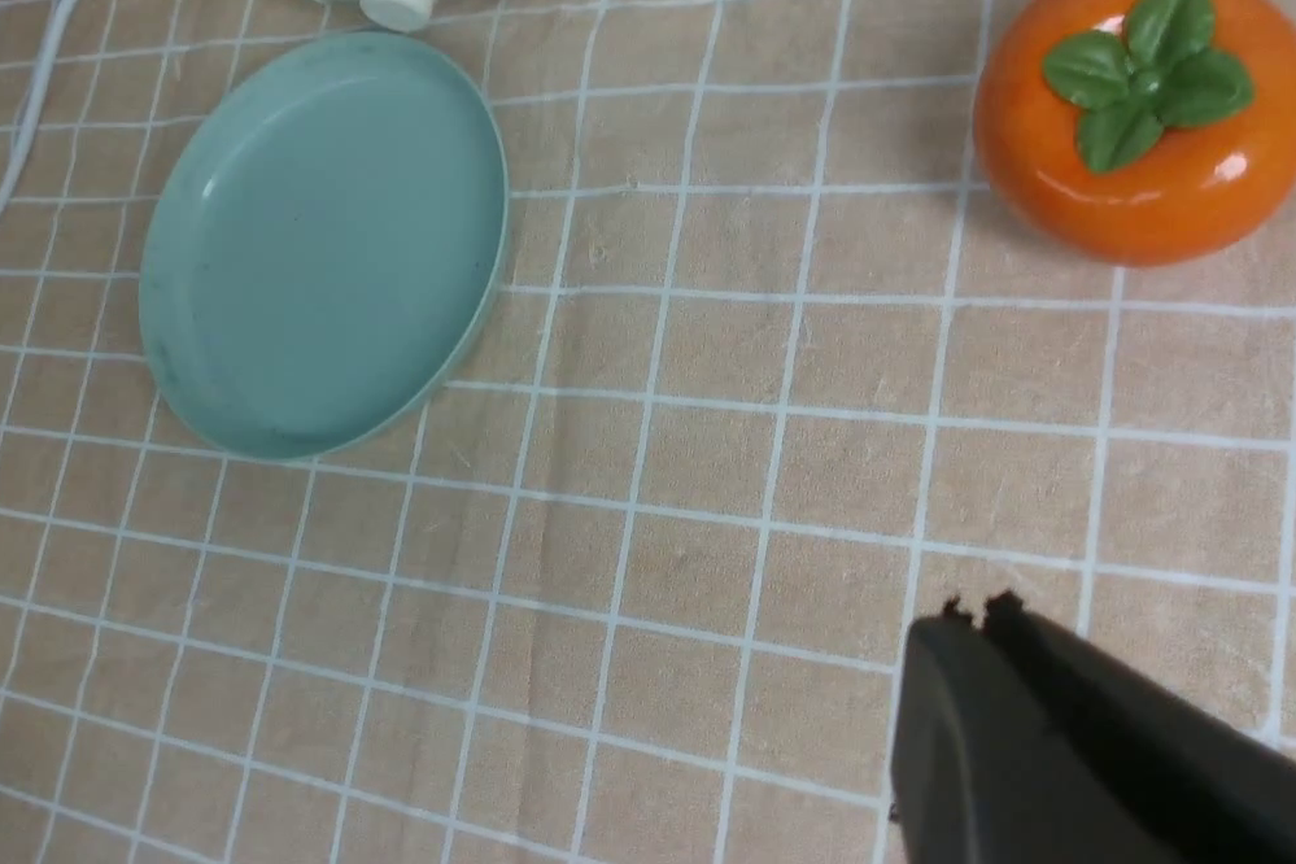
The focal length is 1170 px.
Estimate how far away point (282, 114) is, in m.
0.525
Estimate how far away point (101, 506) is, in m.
0.545
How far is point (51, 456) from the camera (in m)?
0.569
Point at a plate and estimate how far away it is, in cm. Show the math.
Position in the image: (323, 243)
Endpoints: (238, 453), (411, 39)
Size in pixels = √((411 - 238)² + (453 - 39)²) = 449 px
True size ≈ 18.5 cm
Distance from the camera = focal length · true size / size in pixels = 1170 · 18.5 / 449 = 48.2 cm
